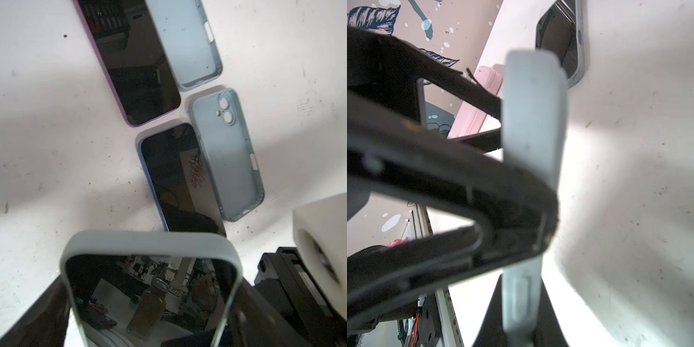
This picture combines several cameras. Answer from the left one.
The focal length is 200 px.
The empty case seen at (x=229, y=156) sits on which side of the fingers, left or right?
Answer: right
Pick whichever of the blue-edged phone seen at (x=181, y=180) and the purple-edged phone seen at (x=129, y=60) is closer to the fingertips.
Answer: blue-edged phone
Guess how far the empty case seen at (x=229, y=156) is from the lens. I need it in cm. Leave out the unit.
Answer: 25.3
